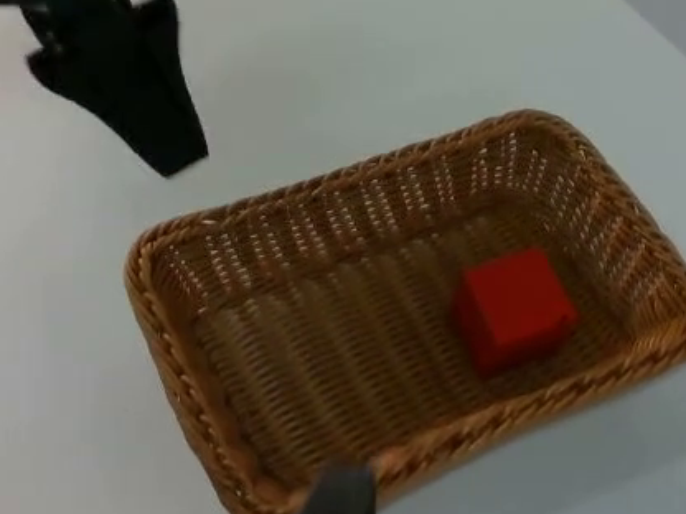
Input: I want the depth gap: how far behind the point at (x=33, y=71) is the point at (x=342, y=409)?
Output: approximately 7.8 in
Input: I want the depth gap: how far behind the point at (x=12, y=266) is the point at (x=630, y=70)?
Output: approximately 5.7 in
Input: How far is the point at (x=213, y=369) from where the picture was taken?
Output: approximately 22.5 in
